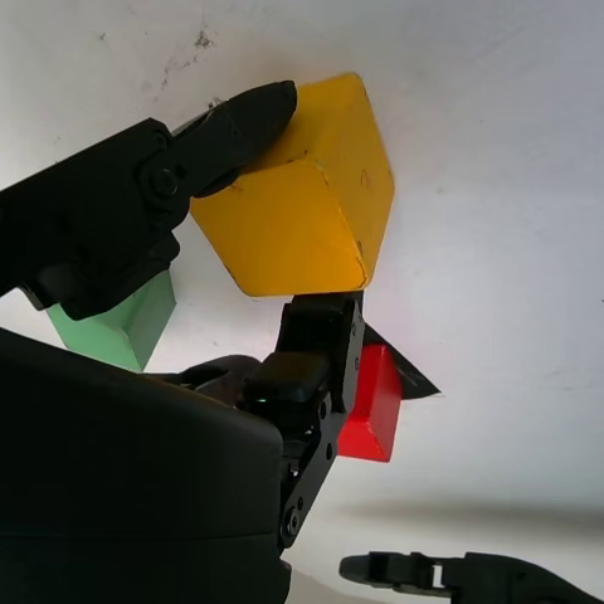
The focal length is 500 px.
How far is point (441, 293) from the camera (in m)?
0.217
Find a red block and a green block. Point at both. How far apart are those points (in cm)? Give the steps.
Red block: pixel (368, 434), depth ≈ 23.8 cm
Green block: pixel (121, 336), depth ≈ 23.6 cm
Difference in the image plane ≈ 12.7 cm
Depth difference = 23.8 - 23.6 = 0.2 cm
Total distance = sqrt(difference in the image plane^2 + depth difference^2) = sqrt(12.7^2 + 0.2^2) = 12.7 cm
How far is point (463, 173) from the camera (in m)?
0.165
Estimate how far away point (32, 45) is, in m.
0.181
